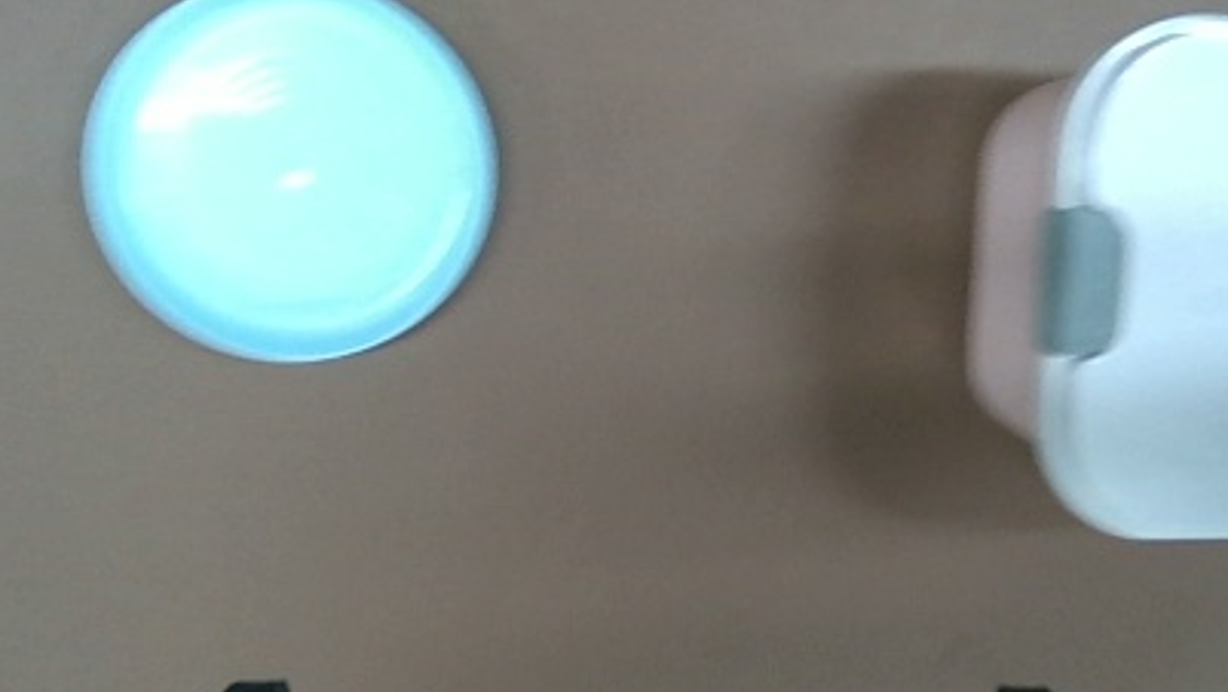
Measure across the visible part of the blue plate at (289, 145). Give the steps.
True size ≈ 19.1 cm
Edge pixels: (84, 168), (494, 168)
Size in pixels = 494 - 84 = 410 px
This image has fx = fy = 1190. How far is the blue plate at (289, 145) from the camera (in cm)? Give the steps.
Distance = focal length · true size / size in pixels = 1190 · 19.1 / 410 = 55.4 cm
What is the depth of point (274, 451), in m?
0.60
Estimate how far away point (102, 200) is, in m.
0.56
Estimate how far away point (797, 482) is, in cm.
66.6
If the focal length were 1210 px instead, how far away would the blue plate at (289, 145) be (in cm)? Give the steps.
Distance = focal length · true size / size in pixels = 1210 · 19.1 / 410 = 56.4 cm
